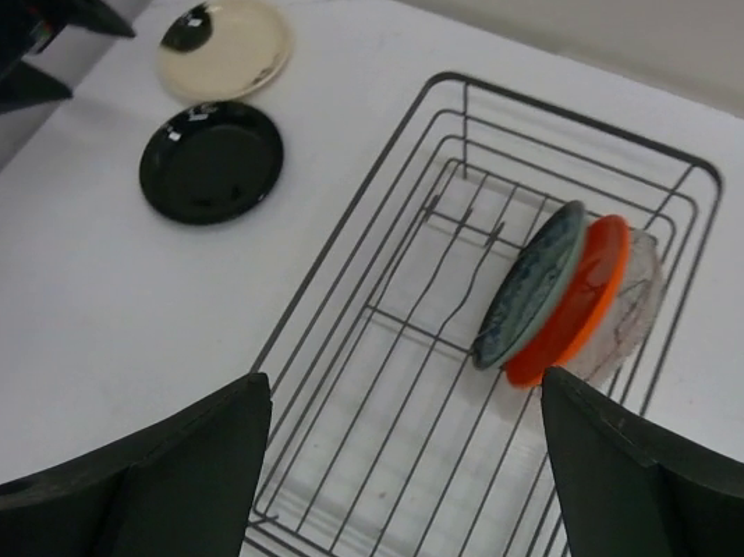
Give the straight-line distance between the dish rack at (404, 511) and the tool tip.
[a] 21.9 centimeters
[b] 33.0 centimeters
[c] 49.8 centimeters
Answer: [b]
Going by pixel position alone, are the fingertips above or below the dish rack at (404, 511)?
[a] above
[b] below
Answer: [a]
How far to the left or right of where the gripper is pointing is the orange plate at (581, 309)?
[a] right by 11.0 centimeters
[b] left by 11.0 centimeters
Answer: [a]
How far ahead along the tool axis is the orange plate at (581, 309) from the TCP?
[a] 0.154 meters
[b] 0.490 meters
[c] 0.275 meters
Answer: [a]
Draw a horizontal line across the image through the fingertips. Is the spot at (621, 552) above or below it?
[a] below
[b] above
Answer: [a]
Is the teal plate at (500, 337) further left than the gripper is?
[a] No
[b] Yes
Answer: [a]
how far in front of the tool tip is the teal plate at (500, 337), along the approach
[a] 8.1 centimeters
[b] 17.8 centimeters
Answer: [b]
